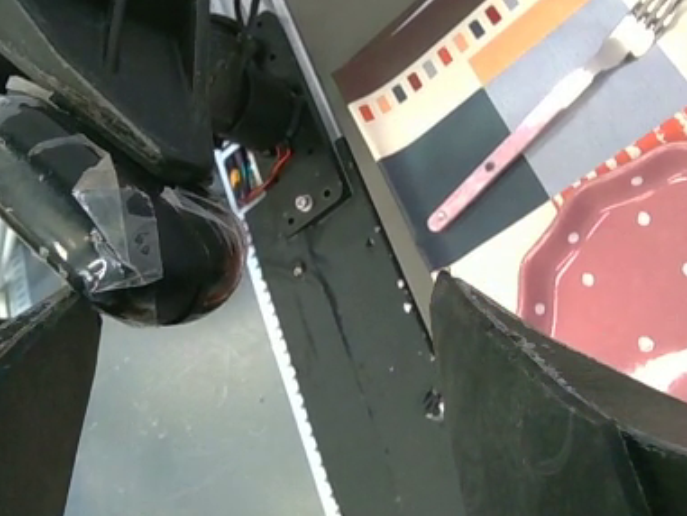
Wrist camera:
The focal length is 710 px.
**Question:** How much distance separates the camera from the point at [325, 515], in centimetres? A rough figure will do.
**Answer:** 52 cm

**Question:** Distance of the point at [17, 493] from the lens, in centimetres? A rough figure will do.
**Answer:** 10 cm

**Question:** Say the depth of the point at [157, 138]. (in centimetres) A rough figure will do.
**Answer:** 14 cm

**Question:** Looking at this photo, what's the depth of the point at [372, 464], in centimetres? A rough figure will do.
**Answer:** 50 cm

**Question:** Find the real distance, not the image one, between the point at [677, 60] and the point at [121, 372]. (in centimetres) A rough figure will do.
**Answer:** 54 cm

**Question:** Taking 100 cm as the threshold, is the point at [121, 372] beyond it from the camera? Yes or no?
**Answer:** No

